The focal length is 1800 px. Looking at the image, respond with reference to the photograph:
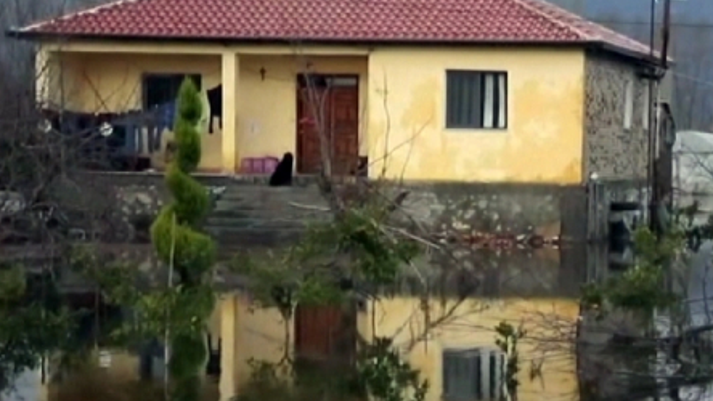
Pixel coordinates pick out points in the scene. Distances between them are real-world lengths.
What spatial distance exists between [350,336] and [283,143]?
1842 cm

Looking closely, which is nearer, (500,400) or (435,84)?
(500,400)

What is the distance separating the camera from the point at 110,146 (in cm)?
3330

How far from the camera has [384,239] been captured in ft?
64.7

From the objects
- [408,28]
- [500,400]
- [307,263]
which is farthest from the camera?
[408,28]

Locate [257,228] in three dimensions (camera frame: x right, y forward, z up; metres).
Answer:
(-1.79, 33.07, -0.51)

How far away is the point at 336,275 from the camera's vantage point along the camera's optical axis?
22455 mm

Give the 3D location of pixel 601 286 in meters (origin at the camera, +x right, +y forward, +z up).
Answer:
(2.56, 18.73, -0.90)

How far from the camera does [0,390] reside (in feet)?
50.3

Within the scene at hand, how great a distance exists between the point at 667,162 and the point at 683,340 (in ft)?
82.3

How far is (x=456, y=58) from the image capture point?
115ft

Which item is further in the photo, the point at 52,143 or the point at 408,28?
the point at 408,28

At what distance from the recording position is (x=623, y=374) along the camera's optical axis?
653 inches

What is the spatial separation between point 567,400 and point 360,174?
17.4m

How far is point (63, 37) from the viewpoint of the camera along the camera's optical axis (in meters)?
35.0

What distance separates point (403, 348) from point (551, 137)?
1684cm

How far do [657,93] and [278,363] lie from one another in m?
26.7

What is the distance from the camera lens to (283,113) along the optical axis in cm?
3731

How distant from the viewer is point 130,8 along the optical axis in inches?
1442

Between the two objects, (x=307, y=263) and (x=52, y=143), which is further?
(x=307, y=263)

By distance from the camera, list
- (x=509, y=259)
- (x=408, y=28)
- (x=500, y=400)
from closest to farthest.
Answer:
(x=500, y=400), (x=509, y=259), (x=408, y=28)

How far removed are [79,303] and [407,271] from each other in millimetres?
6711

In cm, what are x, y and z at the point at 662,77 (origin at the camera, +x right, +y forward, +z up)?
(736, 4298, 296)
